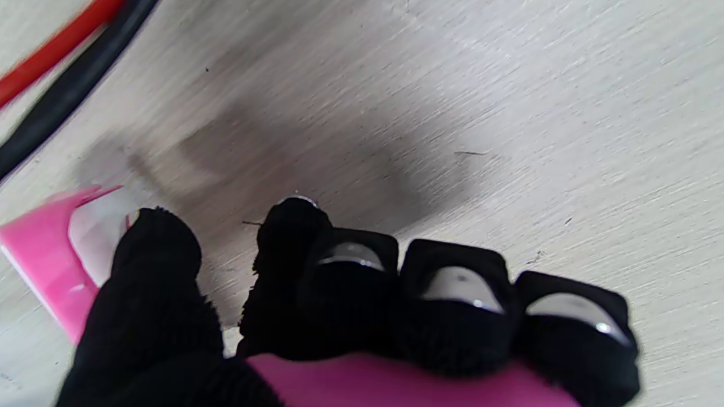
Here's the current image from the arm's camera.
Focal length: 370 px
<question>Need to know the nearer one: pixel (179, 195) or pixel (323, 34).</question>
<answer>Pixel (323, 34).</answer>
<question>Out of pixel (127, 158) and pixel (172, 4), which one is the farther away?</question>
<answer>It's pixel (127, 158).</answer>
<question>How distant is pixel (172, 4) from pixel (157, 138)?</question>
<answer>Looks like 5.2 centimetres.</answer>
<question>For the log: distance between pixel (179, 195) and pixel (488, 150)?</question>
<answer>~13.4 centimetres</answer>
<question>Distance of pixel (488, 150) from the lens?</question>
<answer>Its depth is about 14.9 centimetres.</answer>
